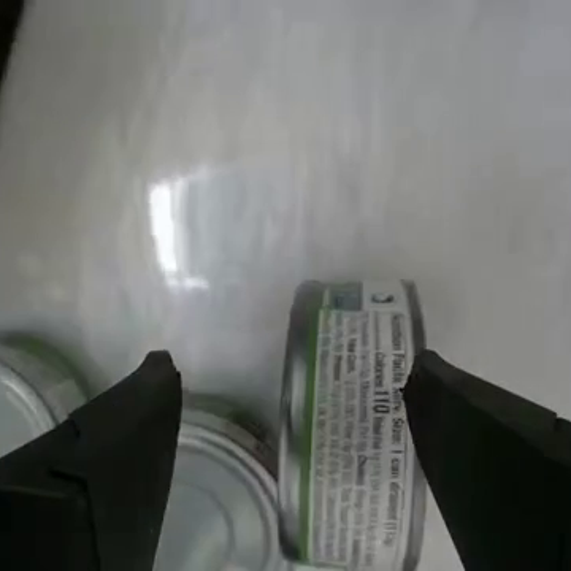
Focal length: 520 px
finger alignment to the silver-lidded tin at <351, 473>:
1 cm to the right / 3 cm down
